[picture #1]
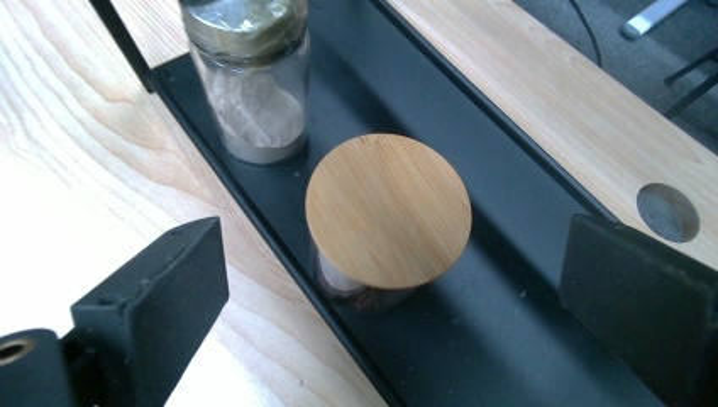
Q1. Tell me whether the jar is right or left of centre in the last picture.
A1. Left

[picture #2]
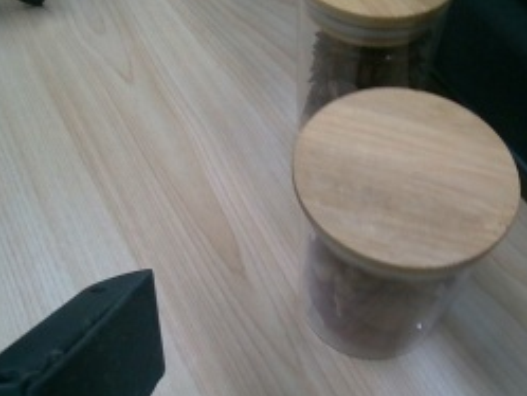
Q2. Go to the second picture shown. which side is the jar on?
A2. Right

